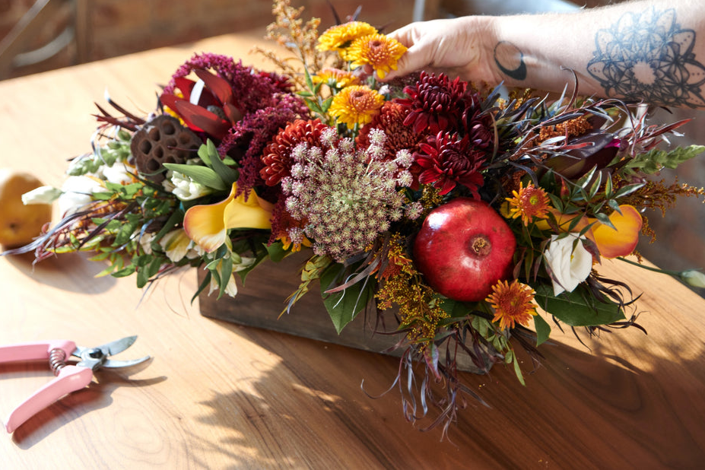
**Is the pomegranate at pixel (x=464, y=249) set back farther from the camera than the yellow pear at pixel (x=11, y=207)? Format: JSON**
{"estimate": false}

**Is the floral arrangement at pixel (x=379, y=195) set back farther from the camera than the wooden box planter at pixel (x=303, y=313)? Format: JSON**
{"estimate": false}

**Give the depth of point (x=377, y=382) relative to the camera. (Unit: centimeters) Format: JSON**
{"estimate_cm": 97.2}

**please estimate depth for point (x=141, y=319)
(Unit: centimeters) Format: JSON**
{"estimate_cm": 105.0}

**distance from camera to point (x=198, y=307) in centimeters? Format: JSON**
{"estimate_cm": 106.5}

